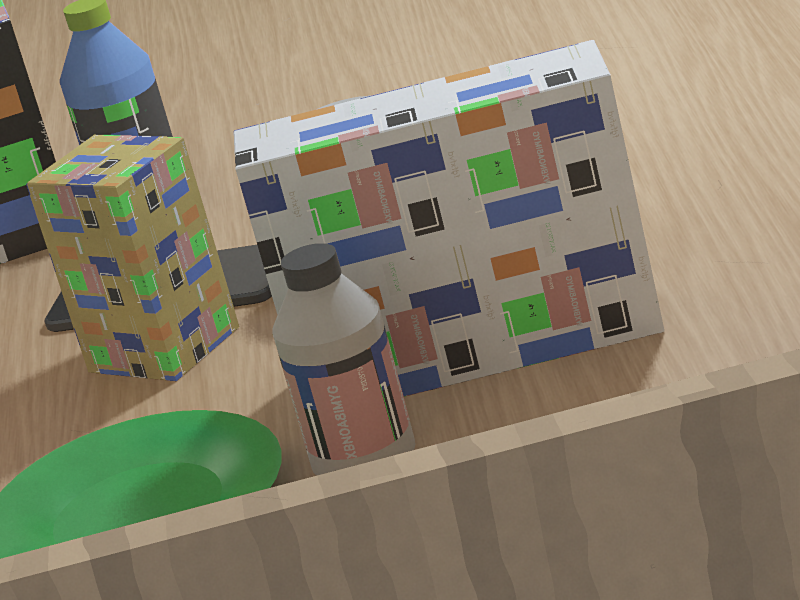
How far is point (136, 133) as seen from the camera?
1678 millimetres

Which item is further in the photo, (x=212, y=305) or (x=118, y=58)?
(x=118, y=58)

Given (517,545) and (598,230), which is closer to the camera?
(517,545)

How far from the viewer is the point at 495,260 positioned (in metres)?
1.36

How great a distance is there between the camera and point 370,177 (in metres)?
1.33

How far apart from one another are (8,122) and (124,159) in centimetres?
24.1

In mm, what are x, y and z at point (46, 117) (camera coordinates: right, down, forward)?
(-284, -146, 1960)

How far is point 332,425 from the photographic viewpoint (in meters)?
1.30

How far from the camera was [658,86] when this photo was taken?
171.6 centimetres

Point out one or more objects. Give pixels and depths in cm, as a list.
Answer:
- bottle [338, 365]: 128.7 cm
- box [467, 213]: 134.7 cm

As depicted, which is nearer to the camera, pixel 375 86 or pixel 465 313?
pixel 465 313

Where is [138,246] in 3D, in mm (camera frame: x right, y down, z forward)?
(-154, -32, 1441)

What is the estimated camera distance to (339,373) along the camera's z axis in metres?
1.29

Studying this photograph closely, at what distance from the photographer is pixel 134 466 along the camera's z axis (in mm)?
1384

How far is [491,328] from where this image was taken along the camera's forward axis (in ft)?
4.52

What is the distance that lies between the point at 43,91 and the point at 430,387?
73.6 centimetres

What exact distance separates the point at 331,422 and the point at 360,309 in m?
0.06

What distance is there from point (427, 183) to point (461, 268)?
0.181ft
